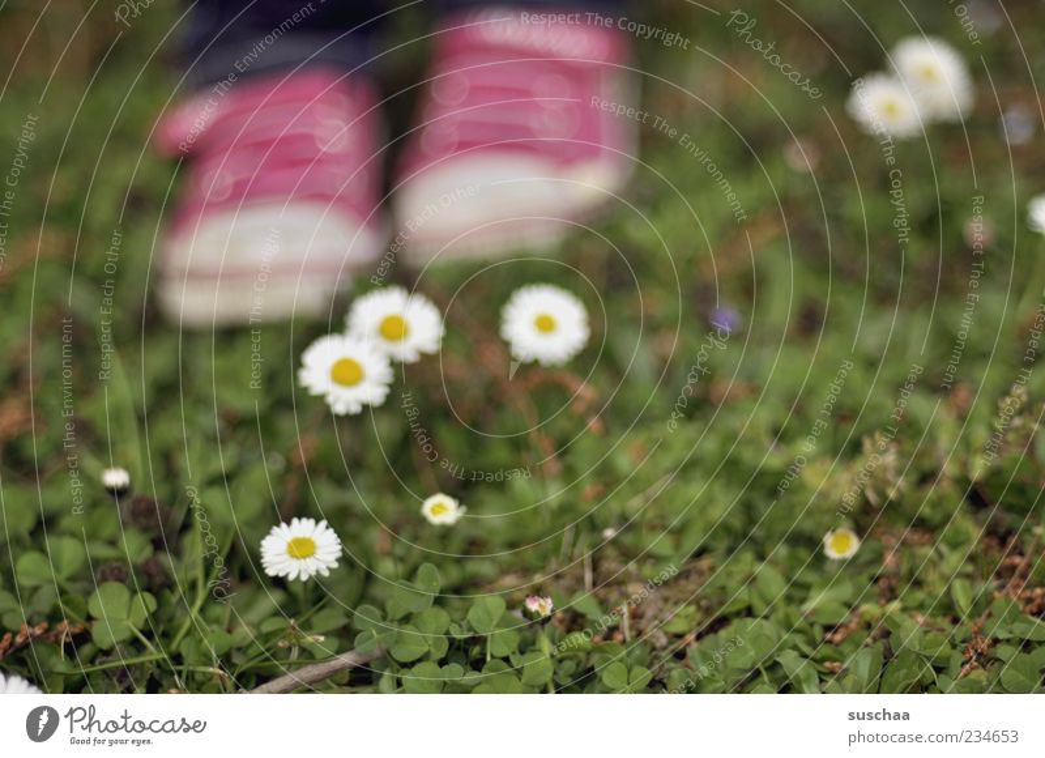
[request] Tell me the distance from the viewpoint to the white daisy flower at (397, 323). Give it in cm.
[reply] ~39.9 cm
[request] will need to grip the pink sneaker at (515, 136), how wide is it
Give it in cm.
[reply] ~6.5 cm
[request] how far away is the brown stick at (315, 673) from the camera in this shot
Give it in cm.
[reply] ~34.8 cm
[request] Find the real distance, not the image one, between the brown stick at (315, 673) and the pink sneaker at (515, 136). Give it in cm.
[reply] ~18.4 cm
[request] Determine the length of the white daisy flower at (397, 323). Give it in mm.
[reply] ~25 mm
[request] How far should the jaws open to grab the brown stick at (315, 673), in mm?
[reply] ~4 mm
